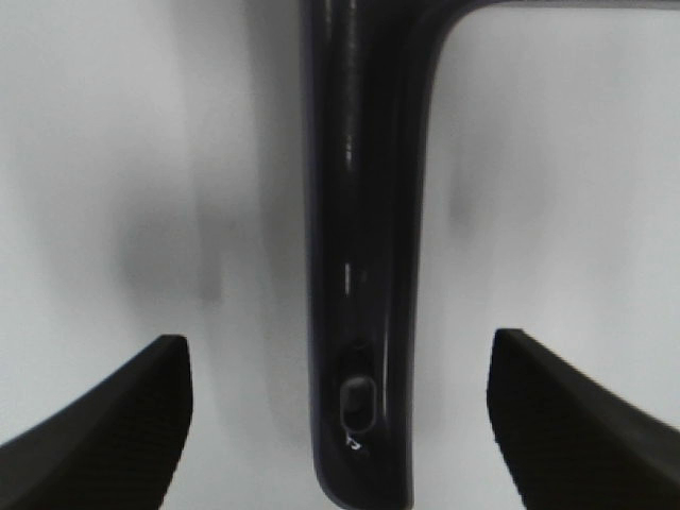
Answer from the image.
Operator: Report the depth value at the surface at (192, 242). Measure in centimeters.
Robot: 13.4
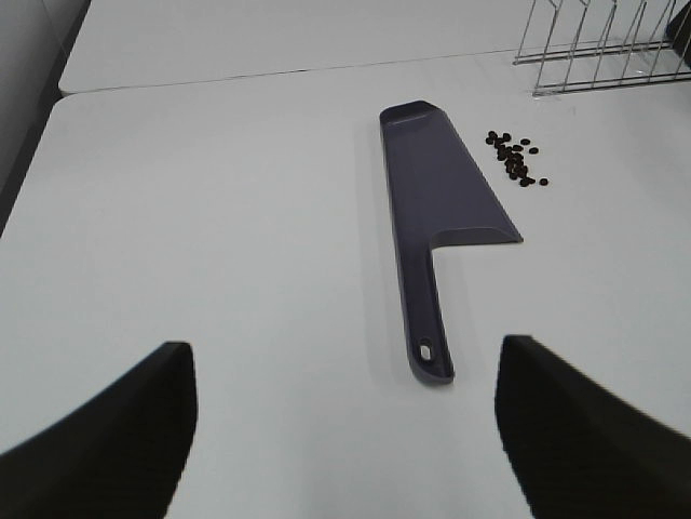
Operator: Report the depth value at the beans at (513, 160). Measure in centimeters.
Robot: 50.3
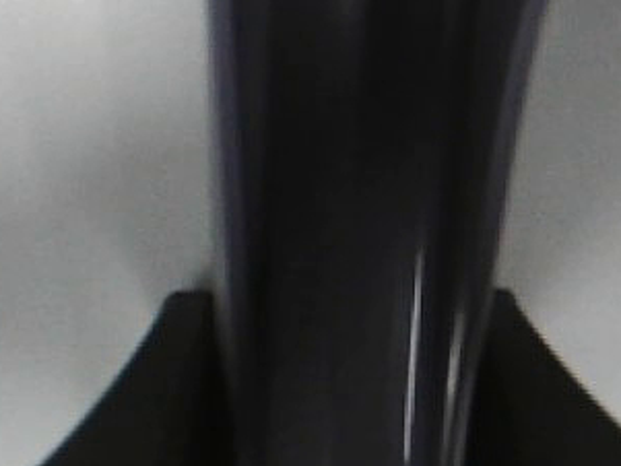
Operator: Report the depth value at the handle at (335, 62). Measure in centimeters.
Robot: 10.2
